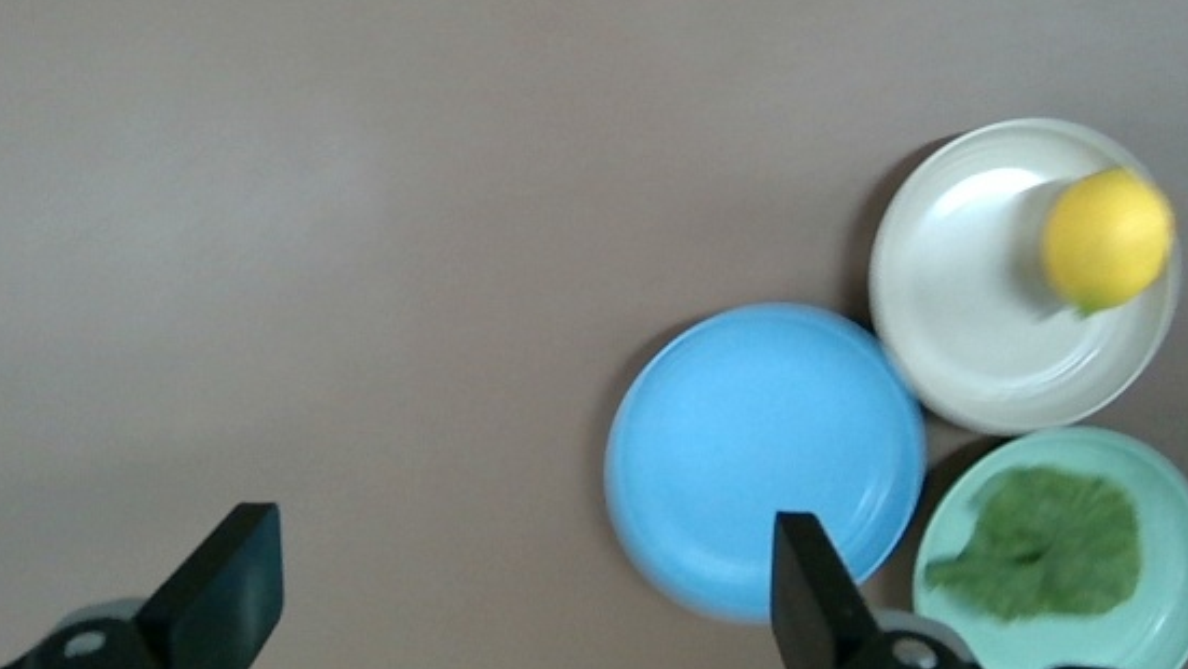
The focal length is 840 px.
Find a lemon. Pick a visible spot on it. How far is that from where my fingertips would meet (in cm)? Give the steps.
Where the fingertips would meet: pixel (527, 552), depth ≈ 16.4 cm
Lemon: pixel (1107, 238), depth ≈ 49.1 cm
Forward = object depth - fingertip depth = 49.1 - 16.4 = 32.7 cm
Right of the fingertips ≈ 32.2 cm
Down from the fingertips ≈ -6.1 cm
Distance = √(forward² + right² + down²) = √(32.7² + 32.2² + (-6.1)²) = 46.3 cm
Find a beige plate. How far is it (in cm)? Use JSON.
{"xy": [962, 335], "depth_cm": 53.9}
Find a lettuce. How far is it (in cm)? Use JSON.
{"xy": [1042, 542], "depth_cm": 54.3}
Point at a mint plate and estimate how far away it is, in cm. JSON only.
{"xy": [1178, 538], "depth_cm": 54.3}
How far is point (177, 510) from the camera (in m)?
0.53
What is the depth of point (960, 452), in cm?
55.1
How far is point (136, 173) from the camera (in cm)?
52.2
